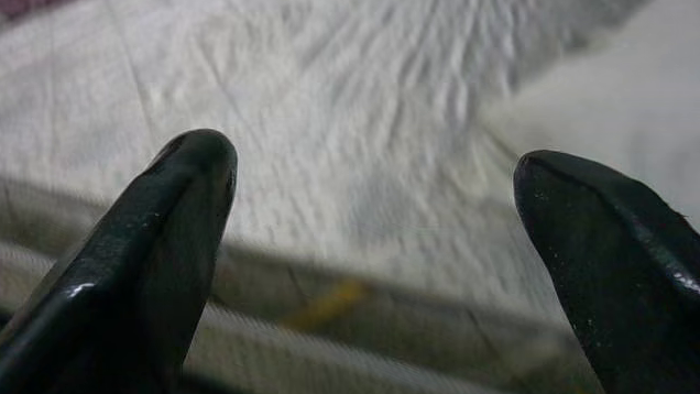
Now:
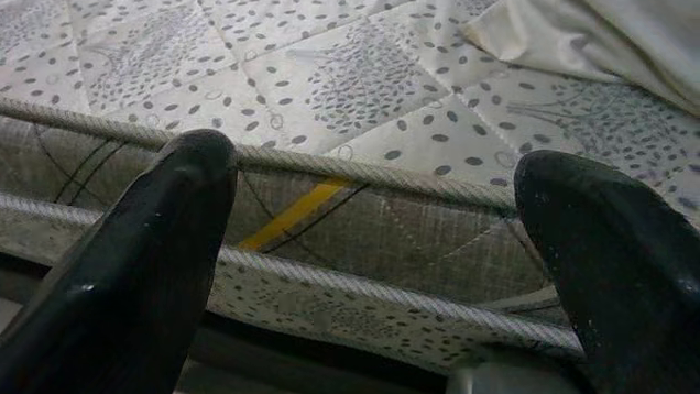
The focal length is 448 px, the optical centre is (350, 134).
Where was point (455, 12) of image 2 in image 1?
[440, 157]
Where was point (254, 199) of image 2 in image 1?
[297, 292]
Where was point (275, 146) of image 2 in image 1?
[314, 254]
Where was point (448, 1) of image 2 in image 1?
[436, 149]
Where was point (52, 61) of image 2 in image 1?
hidden
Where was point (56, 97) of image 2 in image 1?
hidden
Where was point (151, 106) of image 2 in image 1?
hidden
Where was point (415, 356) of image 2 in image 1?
out of view
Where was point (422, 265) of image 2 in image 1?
[414, 347]
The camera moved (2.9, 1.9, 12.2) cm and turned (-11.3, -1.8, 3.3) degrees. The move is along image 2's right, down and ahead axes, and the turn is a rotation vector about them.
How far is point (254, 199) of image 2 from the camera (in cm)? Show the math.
In image 1: (297, 292)
Lens distortion: small
Corrected for the turn = (297, 292) rotated by (11.3, 1.8, -3.3) degrees = (320, 200)
Disparity in x = 320 - 254 = 66 px
Pixels from centre = 320 - 350 = -30 px
Depth = (focal length · move right - pixels from centre · move ahead) / disparity = (448 · 2.9 - (-30) · 12.2) / 66 = (1299.2 - (-366)) / 66 = 1665.2 / 66 = 25.2 cm
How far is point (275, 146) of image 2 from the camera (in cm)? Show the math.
In image 1: (314, 254)
Lens distortion: small
Corrected for the turn = (314, 254) rotated by (11.3, 1.8, -3.3) degrees = (333, 164)
Disparity in x = 333 - 275 = 58 px
Pixels from centre = 333 - 350 = -17 px
Depth = (focal length · move right - pixels from centre · move ahead) / disparity = (448 · 2.9 - (-17) · 12.2) / 58 = (1299.2 - (-207.4)) / 58 = 1506.6 / 58 = 26.0 cm
